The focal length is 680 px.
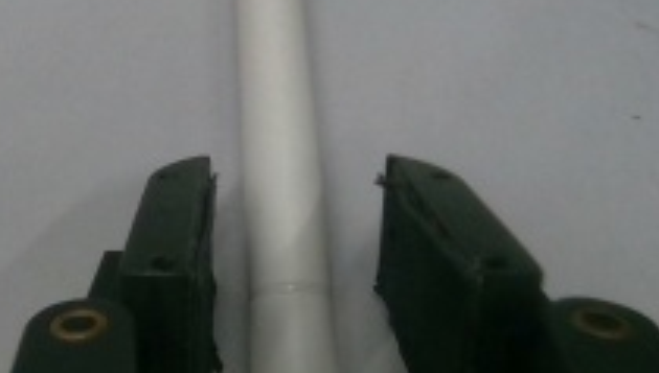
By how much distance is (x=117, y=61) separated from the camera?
12.4cm

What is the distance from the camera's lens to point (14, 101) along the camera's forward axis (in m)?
0.118

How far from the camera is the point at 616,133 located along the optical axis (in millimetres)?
131

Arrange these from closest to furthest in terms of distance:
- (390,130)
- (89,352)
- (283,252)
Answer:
(89,352)
(283,252)
(390,130)

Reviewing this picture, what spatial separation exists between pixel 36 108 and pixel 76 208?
22mm

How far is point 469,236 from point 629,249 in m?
0.056

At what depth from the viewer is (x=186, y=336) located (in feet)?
0.228

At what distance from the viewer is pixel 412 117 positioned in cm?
12.7

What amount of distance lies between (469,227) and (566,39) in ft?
0.245

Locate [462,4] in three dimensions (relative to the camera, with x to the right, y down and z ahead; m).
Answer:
(0.026, -0.036, 0.140)

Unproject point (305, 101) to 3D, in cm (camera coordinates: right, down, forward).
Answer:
(-0.4, -1.5, 11.9)

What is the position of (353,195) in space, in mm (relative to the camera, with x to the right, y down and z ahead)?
(4, 2, 119)

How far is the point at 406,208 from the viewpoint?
0.087 meters

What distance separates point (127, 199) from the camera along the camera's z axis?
11.3 centimetres

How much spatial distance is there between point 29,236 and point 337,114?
5.8 centimetres

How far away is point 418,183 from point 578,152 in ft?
0.171

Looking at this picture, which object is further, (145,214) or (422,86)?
(422,86)

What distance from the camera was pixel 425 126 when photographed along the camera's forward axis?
0.127m

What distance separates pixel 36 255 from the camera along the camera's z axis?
0.106 m

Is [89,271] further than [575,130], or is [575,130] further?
[575,130]

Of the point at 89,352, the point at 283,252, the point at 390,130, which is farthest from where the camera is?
the point at 390,130

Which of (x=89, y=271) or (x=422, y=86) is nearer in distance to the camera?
(x=89, y=271)

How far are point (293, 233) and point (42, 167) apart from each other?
0.046 metres
